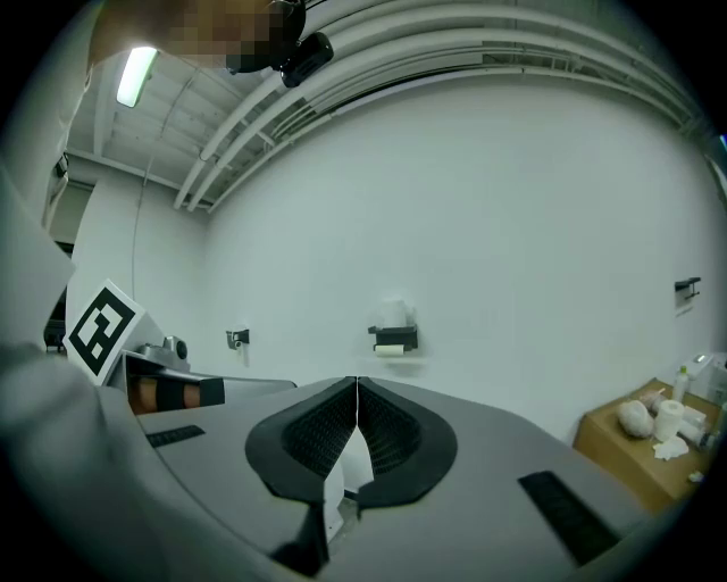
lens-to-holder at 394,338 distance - 64.8 centimeters
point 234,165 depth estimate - 146.3 centimeters
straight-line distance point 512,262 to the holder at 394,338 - 52.8 centimeters
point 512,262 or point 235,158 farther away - Point 235,158
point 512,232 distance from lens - 49.8 centimeters
